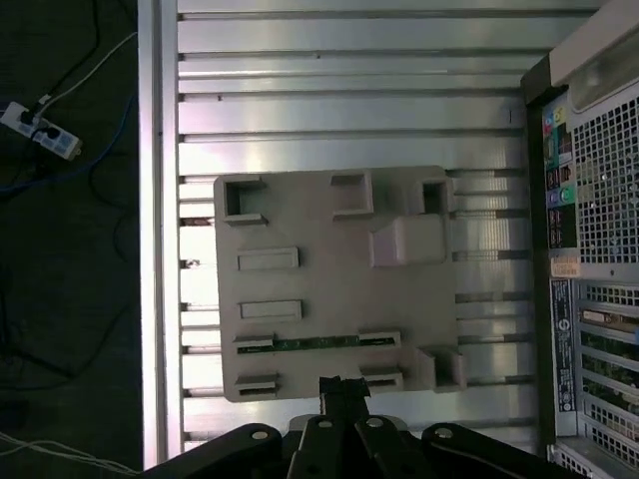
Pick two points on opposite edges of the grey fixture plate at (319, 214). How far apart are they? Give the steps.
True size ≈ 21.9 cm
Edge pixels: (218, 289), (454, 276)
Apparent size = sqrt((454 - 218)^2 + (289 - 276)^2) = 236 px
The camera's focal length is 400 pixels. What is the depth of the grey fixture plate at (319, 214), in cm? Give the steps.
Depth = focal length * true size / apparent size = 400 * 21.9 / 236 = 37.1 cm
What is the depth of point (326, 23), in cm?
38.1
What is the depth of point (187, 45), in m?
0.38
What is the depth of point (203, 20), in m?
0.38
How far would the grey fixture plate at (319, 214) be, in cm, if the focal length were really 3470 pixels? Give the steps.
Depth = focal length * true size / apparent size = 3470 * 21.9 / 236 = 322.0 cm
